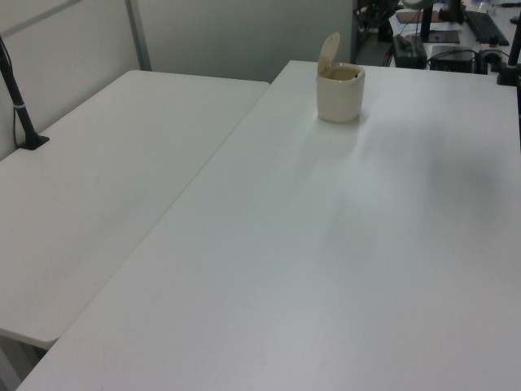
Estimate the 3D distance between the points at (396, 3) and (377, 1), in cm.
4.9
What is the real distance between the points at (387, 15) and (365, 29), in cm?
6.6
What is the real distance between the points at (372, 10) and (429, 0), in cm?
23.5
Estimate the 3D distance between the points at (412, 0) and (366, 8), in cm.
22.0
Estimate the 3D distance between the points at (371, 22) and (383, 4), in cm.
7.4
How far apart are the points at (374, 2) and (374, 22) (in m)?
0.082
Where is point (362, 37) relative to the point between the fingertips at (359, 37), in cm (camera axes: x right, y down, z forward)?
0.7, 0.2, -0.7
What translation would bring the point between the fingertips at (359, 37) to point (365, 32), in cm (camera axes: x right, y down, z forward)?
1.3, -0.4, -2.2
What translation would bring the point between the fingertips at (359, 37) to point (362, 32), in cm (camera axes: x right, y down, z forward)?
0.3, -0.4, -2.8
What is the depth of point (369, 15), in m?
1.252
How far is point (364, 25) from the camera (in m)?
1.295
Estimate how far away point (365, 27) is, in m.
1.296
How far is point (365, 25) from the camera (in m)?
1.295
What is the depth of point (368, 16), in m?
1.259
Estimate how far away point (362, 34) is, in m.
1.324
